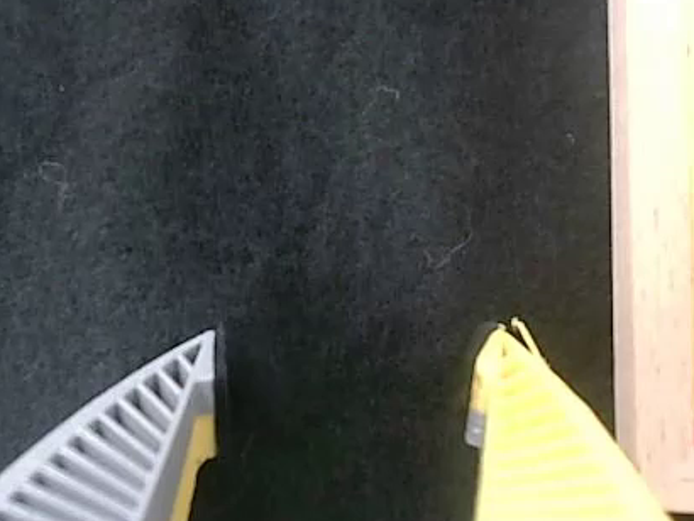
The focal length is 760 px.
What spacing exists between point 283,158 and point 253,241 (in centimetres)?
1.7

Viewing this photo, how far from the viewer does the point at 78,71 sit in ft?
0.497

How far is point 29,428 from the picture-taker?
5.68 inches

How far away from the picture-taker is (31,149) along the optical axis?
0.150 m

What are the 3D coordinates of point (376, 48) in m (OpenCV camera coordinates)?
(0.006, -0.041, 0.149)

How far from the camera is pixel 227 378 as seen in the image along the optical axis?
0.143 m

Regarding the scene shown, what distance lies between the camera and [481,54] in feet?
0.483

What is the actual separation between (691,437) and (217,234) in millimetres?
90

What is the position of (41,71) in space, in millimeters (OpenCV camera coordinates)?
(-63, -39, 152)

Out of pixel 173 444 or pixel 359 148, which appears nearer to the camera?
pixel 173 444

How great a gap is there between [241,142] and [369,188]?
0.027m

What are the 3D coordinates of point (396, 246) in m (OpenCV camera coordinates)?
(0.009, -0.003, 0.145)

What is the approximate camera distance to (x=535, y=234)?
14.3 cm

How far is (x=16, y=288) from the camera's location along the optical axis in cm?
14.7

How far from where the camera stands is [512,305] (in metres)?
0.142

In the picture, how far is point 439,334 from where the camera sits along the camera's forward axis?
0.468ft

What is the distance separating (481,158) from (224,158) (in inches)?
1.93

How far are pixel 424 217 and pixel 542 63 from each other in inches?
1.42

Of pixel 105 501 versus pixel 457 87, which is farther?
pixel 457 87

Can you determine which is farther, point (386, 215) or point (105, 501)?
point (386, 215)

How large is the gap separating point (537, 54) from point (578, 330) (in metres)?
0.052
